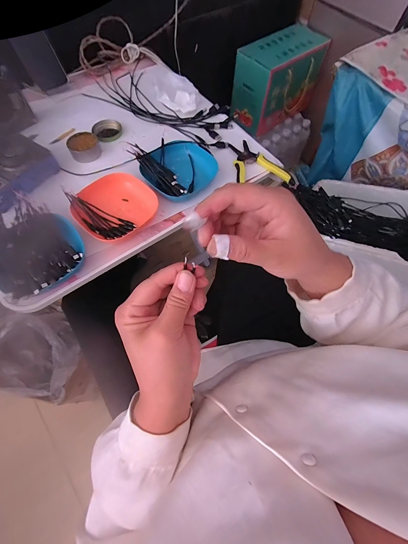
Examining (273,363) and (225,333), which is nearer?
(273,363)

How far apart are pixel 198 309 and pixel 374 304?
7.78 inches

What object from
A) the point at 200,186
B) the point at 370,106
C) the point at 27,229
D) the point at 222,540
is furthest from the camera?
the point at 370,106

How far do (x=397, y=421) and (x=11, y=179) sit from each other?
0.627 m

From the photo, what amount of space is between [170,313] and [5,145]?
0.515 meters

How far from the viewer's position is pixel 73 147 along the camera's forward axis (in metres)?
0.520

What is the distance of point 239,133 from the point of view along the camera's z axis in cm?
58.2

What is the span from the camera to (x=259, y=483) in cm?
19.1

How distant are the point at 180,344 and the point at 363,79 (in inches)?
33.41

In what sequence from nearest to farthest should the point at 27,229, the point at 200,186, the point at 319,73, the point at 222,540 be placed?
the point at 222,540 → the point at 27,229 → the point at 200,186 → the point at 319,73

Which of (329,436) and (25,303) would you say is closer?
(329,436)

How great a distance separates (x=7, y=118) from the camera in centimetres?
53.6

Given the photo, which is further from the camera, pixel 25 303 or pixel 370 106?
pixel 370 106

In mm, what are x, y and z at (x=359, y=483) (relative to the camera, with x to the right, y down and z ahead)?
(108, 146, 173)

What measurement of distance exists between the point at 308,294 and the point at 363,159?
751mm

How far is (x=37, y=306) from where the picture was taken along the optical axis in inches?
15.13

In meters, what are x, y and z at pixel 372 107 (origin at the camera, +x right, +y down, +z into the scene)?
(0.456, -0.444, 0.677)

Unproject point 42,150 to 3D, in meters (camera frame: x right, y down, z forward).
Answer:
(-0.316, -0.237, 0.489)

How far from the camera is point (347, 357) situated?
0.265 m

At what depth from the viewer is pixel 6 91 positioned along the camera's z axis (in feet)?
1.702

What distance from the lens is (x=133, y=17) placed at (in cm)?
71.0

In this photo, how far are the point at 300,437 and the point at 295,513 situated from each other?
0.171ft

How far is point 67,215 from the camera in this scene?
0.438 m
